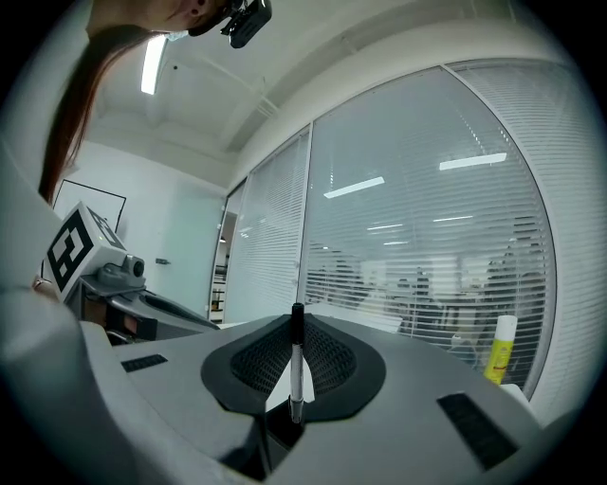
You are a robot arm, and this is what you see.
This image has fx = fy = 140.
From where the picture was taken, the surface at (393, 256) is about forty-seven centimetres away.
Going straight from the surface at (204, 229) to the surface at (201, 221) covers fifteen centimetres.
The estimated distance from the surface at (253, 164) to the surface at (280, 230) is one hundred twenty-five centimetres.
